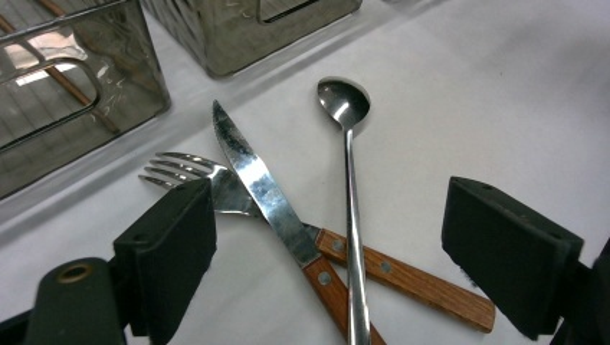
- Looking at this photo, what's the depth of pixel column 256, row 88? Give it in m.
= 0.214
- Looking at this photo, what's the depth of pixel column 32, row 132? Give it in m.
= 0.142
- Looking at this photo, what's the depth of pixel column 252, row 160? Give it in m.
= 0.173
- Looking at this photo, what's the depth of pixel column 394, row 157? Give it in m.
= 0.205
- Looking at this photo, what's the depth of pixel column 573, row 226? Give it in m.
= 0.201
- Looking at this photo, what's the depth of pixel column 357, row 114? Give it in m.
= 0.208
